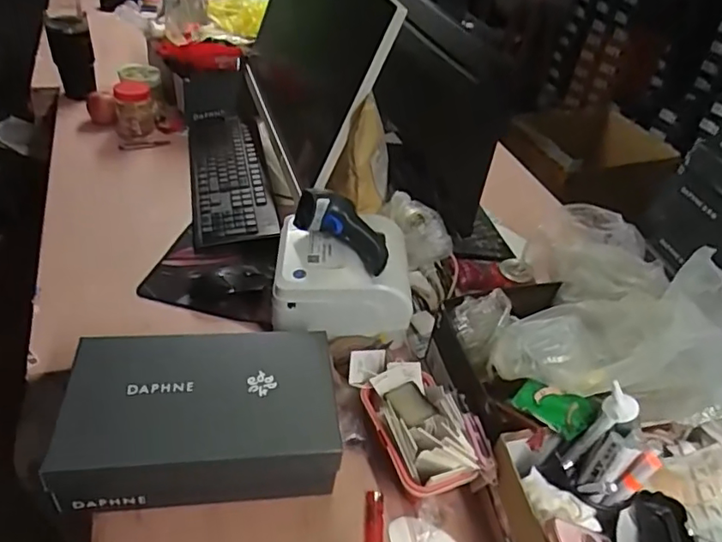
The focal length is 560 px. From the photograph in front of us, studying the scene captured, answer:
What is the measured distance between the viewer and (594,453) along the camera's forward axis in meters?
0.610

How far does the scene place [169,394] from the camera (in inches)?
24.93

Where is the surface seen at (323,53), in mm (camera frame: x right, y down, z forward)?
(-80, -463, 1195)

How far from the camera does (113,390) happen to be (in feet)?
2.024

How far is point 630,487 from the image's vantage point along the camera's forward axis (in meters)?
0.573

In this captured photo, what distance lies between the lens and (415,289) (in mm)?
928

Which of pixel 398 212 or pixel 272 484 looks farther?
pixel 398 212

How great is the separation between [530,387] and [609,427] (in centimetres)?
9.0

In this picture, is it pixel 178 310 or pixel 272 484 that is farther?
pixel 178 310

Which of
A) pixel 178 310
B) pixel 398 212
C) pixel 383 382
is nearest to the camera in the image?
pixel 383 382

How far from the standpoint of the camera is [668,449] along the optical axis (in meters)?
0.685

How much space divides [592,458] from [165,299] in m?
0.620

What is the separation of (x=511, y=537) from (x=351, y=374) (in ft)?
0.851

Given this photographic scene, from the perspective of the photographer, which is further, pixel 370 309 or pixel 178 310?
pixel 178 310

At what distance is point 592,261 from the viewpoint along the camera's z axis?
31.37 inches

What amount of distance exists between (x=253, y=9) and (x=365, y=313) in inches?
39.77

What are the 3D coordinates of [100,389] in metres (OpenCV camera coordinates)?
(-0.286, 0.130, 0.616)

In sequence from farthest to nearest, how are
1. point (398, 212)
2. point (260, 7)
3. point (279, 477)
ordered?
1. point (260, 7)
2. point (398, 212)
3. point (279, 477)

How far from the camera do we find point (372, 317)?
30.52 inches

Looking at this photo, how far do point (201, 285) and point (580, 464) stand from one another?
0.577 metres

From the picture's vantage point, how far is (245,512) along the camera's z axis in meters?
0.643

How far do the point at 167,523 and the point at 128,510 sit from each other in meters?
0.045

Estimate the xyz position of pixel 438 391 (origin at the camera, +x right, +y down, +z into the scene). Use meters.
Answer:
(0.094, 0.146, 0.680)
